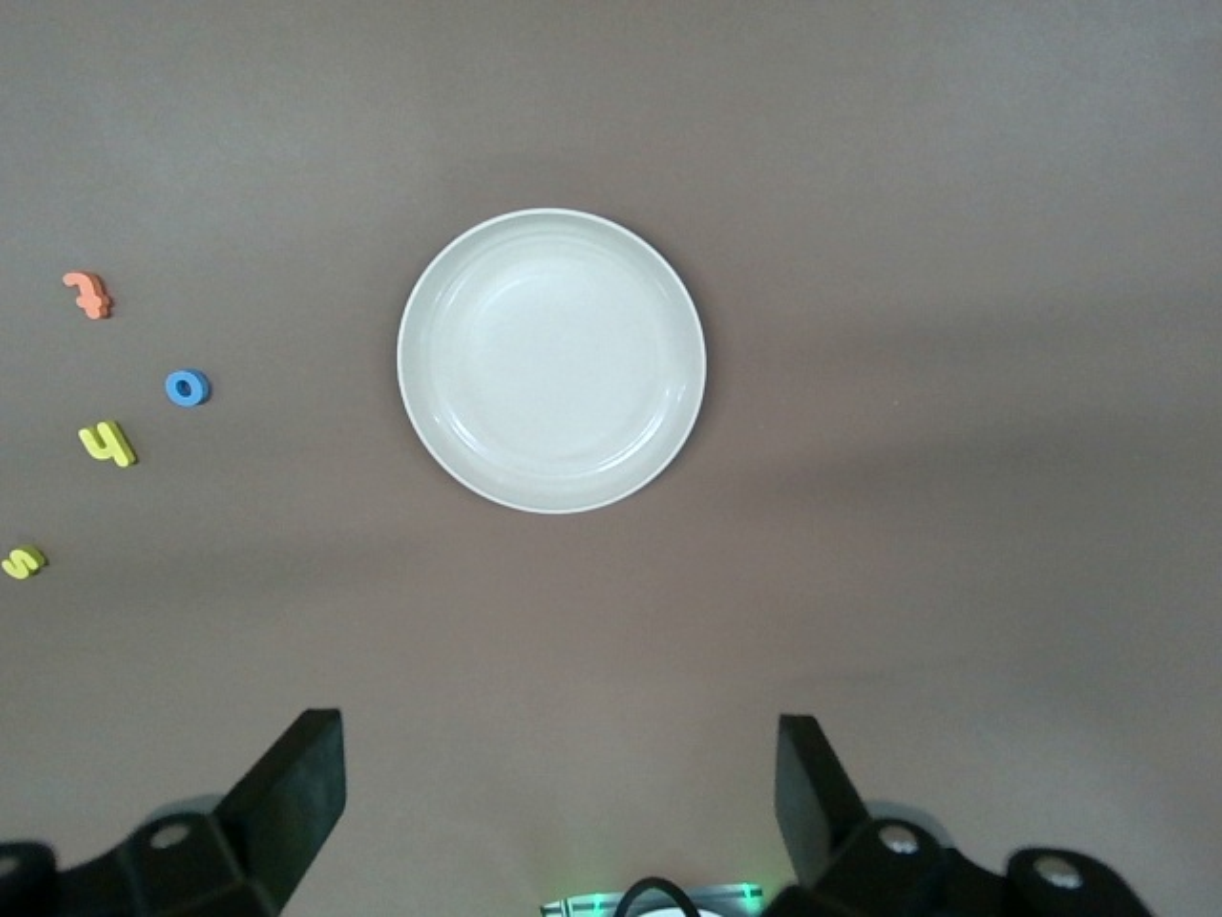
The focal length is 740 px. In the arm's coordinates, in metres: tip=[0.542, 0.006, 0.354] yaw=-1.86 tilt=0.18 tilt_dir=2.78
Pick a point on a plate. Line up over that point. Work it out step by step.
Plate: pixel (554, 342)
Going straight down, the gripper lands at: (600, 397)
Offset right in the image ≈ -0.030 m
Offset up in the image ≈ 0.037 m
Image right, in the arm's axes = (cos(yaw), sin(yaw)) = (cos(-1.86), sin(-1.86)) = (-0.285, -0.958)
Image up, in the arm's axes = (-sin(yaw), cos(yaw)) = (0.958, -0.285)
Move = offset right · image right + offset up · image up = -0.030 · (-0.285, -0.958) + 0.037 · (0.958, -0.285) = (0.044, 0.018) m
New position = tip + move = (0.542, 0.006) + (0.044, 0.018) = (0.586, 0.024) m
Length of the move = √(0.044² + 0.018²) = 0.048 m
Lined up before the move (within 0.02 m)? 0.048 ≥ 0.02, so no
